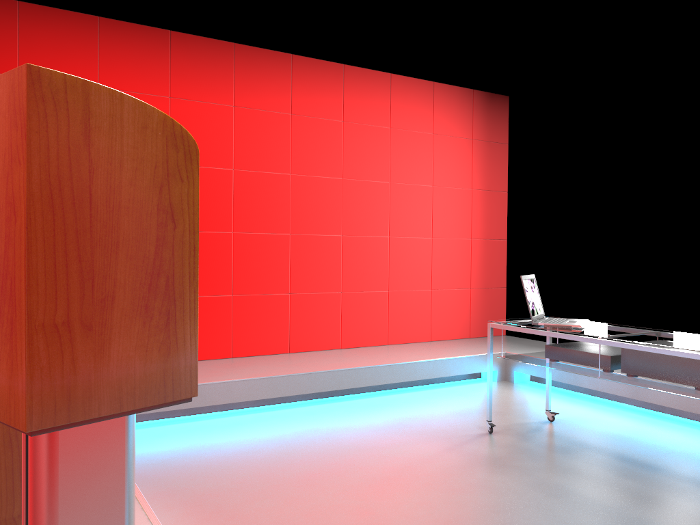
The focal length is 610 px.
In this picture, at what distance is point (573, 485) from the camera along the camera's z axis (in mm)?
2883

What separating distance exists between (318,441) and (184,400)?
2.81m

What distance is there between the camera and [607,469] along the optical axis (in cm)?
310

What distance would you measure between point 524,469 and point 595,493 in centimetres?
38

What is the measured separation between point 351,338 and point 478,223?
182 centimetres

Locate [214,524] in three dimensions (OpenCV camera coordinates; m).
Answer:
(-0.54, 1.05, 2.43)

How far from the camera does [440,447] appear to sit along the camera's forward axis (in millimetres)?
3434

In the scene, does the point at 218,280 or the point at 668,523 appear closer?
the point at 668,523

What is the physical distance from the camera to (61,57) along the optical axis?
13.7 ft

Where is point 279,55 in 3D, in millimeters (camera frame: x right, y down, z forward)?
(-582, -1707, 4989)

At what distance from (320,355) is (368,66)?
260 centimetres

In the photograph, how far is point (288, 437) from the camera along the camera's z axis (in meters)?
3.58

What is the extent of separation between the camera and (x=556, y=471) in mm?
3072

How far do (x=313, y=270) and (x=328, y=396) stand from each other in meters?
1.12

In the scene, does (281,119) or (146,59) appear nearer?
(146,59)

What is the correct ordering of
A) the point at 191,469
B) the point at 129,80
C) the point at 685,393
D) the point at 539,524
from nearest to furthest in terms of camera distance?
the point at 539,524, the point at 685,393, the point at 191,469, the point at 129,80

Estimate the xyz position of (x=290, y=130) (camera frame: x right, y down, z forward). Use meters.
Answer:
(-0.49, -1.10, 5.05)

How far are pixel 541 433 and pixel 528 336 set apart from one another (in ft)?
8.06

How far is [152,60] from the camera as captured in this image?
4.47 m

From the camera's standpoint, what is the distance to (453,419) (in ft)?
13.2

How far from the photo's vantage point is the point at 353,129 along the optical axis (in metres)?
5.36

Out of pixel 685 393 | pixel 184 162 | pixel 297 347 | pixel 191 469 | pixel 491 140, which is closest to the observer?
pixel 184 162

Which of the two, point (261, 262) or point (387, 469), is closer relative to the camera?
point (387, 469)
